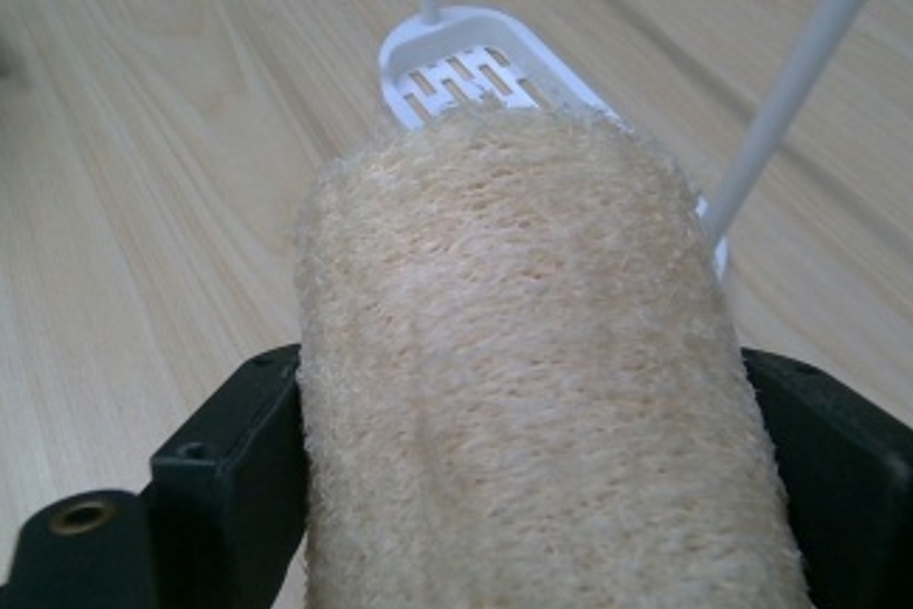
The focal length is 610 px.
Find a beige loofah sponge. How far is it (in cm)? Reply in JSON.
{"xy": [531, 424], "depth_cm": 6.5}
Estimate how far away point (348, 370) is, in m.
0.075
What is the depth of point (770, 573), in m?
0.065
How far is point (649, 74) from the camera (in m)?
0.265
